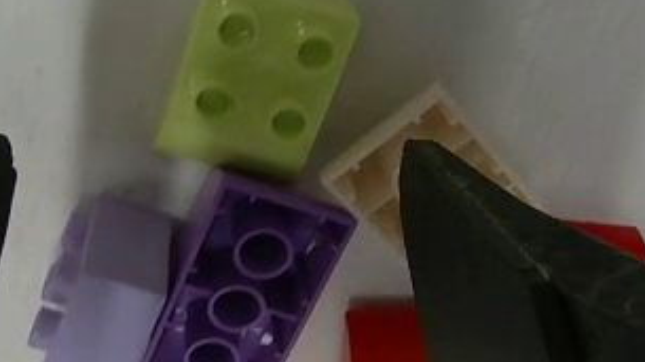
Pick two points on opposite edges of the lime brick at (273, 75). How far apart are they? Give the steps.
True size ≈ 3.2 cm
Endpoints: (185, 47), (332, 95)
Size in the image = √((332 - 185)² + (95 - 47)²) = 155 px
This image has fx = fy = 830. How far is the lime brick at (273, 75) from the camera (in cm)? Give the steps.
Distance = focal length · true size / size in the image = 830 · 3.2 / 155 = 17.1 cm
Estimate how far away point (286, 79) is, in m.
0.17
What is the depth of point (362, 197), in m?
0.18
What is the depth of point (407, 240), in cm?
14.2
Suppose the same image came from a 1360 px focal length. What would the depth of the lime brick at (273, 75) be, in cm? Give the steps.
Distance = focal length · true size / size in the image = 1360 · 3.2 / 155 = 28.1 cm
